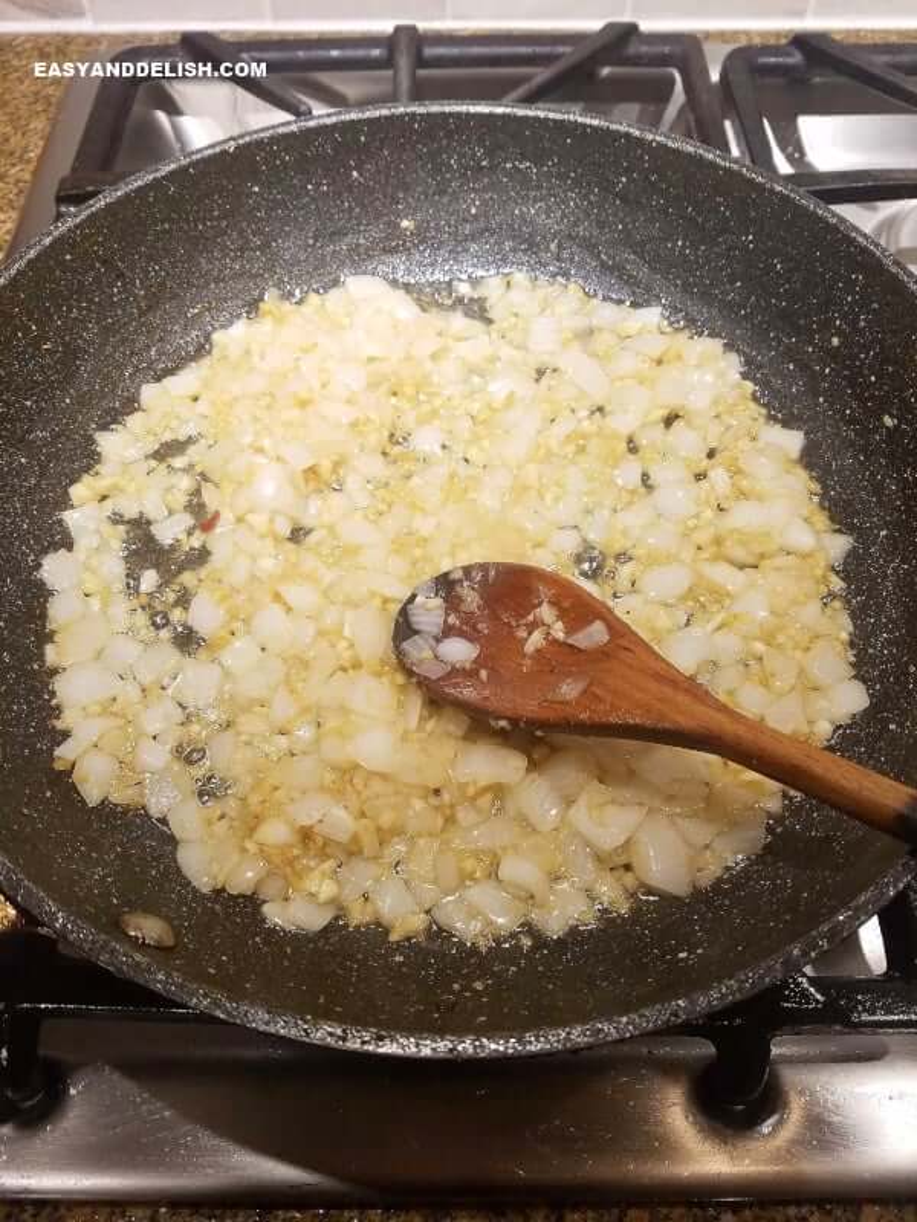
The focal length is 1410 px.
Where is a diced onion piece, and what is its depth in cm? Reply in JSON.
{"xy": [662, 857], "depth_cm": 34.4}
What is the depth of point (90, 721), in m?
0.369
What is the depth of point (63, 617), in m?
0.390
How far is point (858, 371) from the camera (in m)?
0.416
